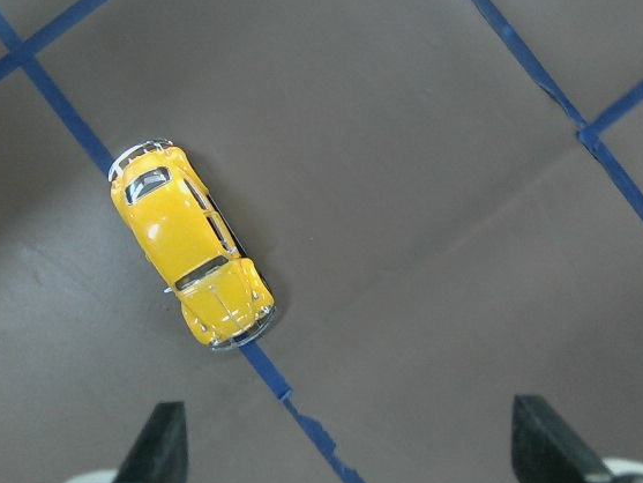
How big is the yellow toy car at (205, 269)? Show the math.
True size ~ 13.3 cm
Edges: (131, 148), (248, 340)
Apparent size = sqrt((248 - 131)**2 + (340 - 148)**2) = 225 px
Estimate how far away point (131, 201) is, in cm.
28.0
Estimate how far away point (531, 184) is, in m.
0.326
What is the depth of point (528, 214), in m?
0.325
